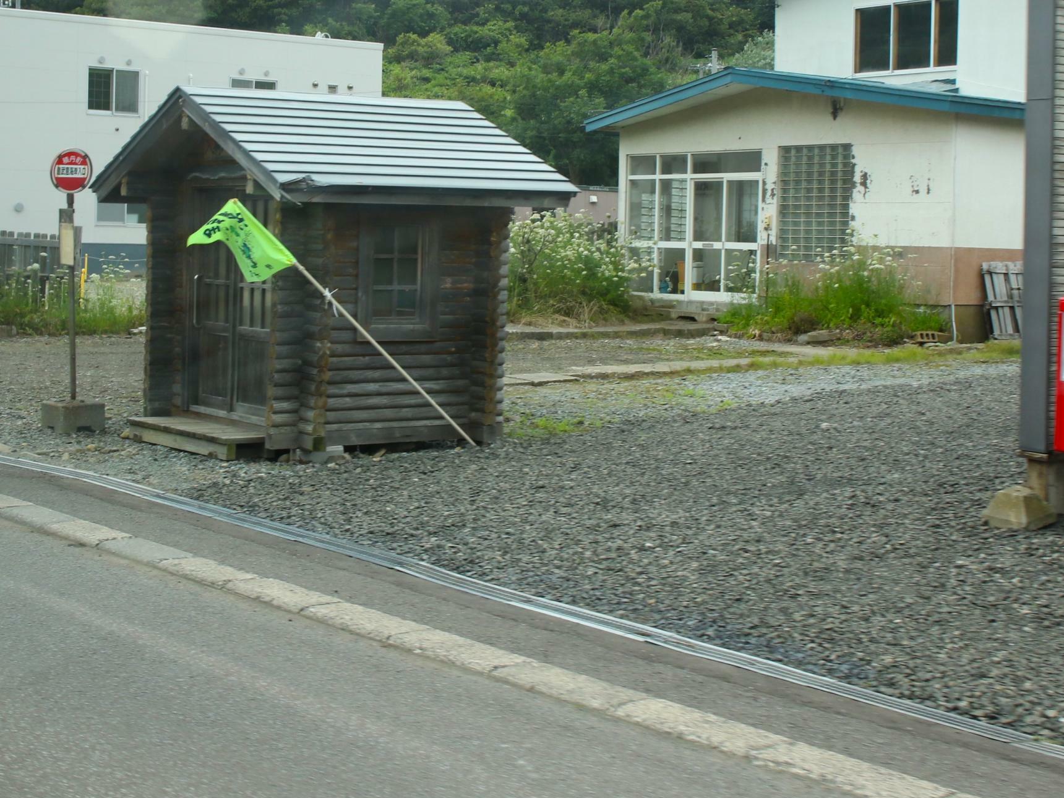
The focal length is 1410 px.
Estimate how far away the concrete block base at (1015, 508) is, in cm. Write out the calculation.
Edges: (982, 514), (1056, 517)
Real span ≈ 40.5 cm
Span in pixels = √((1056 - 982)² + (517 - 514)²) = 74 px
Distance from the camera = focal length × real span / span in pixels = 1410 × 40.5 / 74 = 771.7 cm
